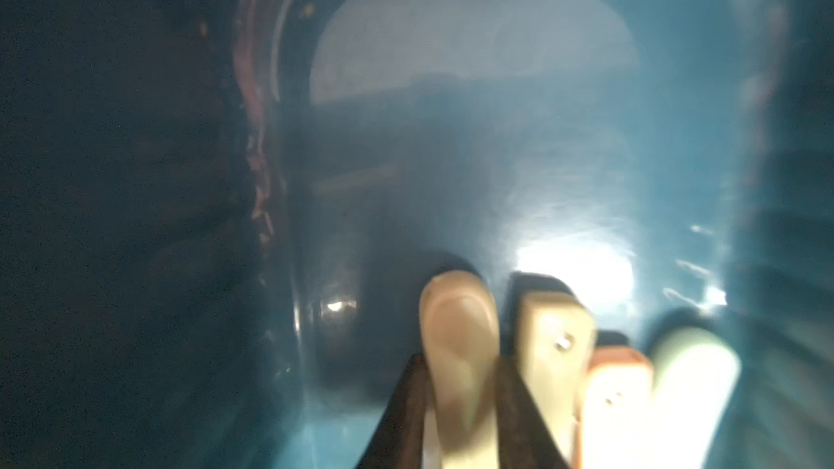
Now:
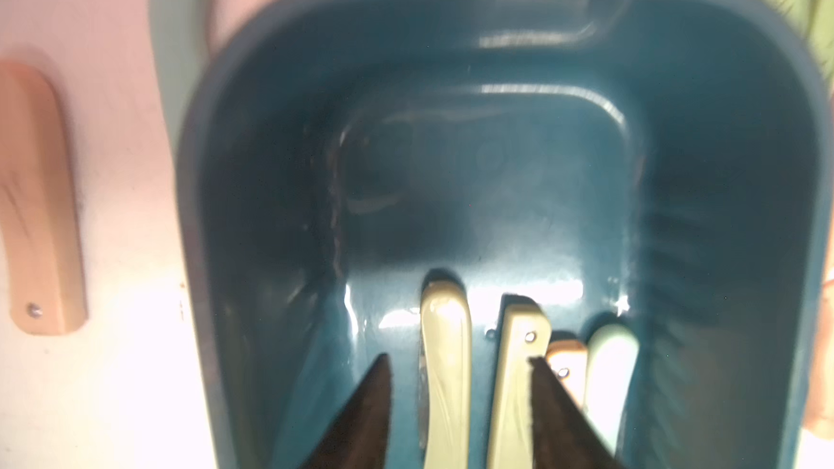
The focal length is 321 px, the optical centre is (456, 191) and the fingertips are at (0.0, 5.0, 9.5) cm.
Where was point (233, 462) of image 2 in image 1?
out of view
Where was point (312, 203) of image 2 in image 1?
[211, 108]
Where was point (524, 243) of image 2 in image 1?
[562, 196]
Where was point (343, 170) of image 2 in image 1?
[272, 60]
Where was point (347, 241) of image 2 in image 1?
[281, 181]
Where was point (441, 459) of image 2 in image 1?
out of view
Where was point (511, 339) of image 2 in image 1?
[535, 345]
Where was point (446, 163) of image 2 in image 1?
[443, 58]
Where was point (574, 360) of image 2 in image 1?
[629, 380]
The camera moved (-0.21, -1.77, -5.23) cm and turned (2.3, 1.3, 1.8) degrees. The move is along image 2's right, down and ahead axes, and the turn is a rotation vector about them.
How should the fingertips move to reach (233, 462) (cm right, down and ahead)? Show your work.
Same point in image 1: out of view, so can't triangulate
Estimated depth ~ 8.5 cm
Right of the camera ~ -5.9 cm
Down from the camera ~ 6.7 cm
From the fingertips = (right, down, depth) - fingertips = (-5.9, 6.7, 8.5) - (0.0, 5.0, 9.5) = (-5.9, 1.7, -1.0) cm
Between the fingers? no
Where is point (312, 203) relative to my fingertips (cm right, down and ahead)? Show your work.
Same point in image 1: (211, 108)
Lens distortion: small
Corrected for the turn = (211, 108) rotated by (-2.3, -1.3, -1.8) degrees = (199, 128)
Disparity in x = 199 - 312 = -113 px
Pixels from centre = 199 - 456 = -257 px
Depth = (focal length * move right - pixels from centre * move ahead) / disparity = (321 * (-0.21) - (-257) * (-5.23)) / (-113) = (-67.41 - 1344.11) / (-113) = -1411.52 / (-113) = 12.5 cm
Right of the camera = (x - centre x) * depth / focal length = (312 - 456) * 12.5 / 321 = -5.6 cm
Down from the camera = (y - centre y) * depth / focal length = (203 - 191) * 12.5 / 321 = 0.5 cm
From the fingertips = (right, down, depth) - fingertips = (-5.6, 0.5, 12.5) - (0.0, 5.0, 9.5) = (-5.6, -4.5, 3.0) cm
Between the fingers? no
